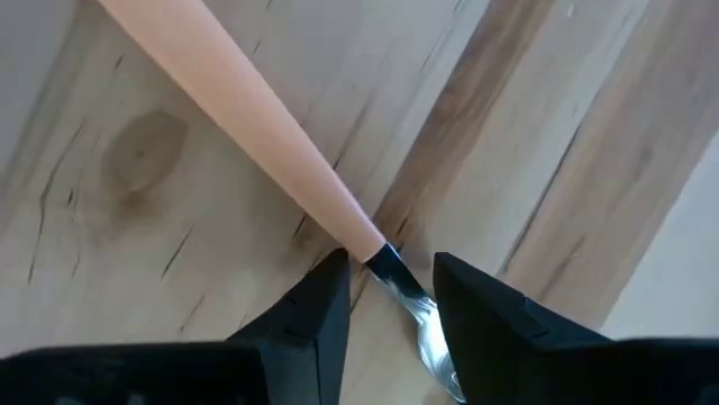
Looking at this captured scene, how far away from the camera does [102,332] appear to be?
0.101 meters

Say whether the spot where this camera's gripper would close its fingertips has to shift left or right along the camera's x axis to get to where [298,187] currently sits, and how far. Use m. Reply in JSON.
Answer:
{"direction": "left", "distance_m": 0.027}

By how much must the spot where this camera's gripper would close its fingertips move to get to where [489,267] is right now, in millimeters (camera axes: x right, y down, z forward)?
(27, 1, 2)

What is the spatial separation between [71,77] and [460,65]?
10.2 cm

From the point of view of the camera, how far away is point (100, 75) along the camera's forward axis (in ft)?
0.304

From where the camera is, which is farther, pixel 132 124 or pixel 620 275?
pixel 620 275

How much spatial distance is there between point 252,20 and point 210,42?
0.017m

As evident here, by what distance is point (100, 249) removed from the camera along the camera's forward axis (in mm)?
98

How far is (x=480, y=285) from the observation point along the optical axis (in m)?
0.081

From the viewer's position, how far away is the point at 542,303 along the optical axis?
0.115 meters

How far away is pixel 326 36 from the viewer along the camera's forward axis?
98 millimetres

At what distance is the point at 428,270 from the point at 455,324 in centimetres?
2.5

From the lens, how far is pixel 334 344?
0.074 meters

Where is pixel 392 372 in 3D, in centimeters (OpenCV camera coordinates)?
(0.8, 5.2, 11.2)

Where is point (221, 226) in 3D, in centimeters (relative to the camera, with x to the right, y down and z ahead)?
(-4.0, 0.6, 10.1)

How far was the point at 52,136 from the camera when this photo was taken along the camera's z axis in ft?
0.305

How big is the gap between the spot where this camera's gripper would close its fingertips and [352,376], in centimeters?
3.7

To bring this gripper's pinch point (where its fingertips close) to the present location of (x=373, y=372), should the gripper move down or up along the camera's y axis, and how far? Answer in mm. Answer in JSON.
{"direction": "down", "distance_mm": 33}

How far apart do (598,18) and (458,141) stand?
55mm

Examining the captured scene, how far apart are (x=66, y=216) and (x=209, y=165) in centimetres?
4.0

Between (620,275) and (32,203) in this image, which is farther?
(620,275)

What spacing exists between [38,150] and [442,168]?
107 mm

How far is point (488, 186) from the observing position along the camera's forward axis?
10.8 centimetres

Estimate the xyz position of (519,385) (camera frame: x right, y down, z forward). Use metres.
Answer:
(0.025, 0.030, 0.060)
